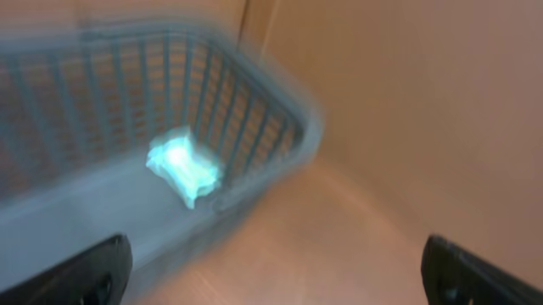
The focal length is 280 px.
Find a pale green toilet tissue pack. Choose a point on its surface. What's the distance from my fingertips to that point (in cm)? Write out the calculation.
Where the fingertips would meet: at (269, 250), depth ≈ 9.5 cm
Pale green toilet tissue pack: at (181, 162), depth ≈ 51.5 cm
Forward = object depth − fingertip depth = 51.5 − 9.5 = 42.0 cm
Right of the fingertips ≈ -16.8 cm
Down from the fingertips ≈ -1.7 cm
Total distance = √(forward² + right² + down²) = √(42.0² + (-16.8)² + (-1.7)²) = 45.3 cm
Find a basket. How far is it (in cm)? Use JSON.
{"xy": [106, 85], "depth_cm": 39.1}
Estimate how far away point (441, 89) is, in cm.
47.5
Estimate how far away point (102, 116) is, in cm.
41.7
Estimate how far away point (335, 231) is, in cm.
57.7
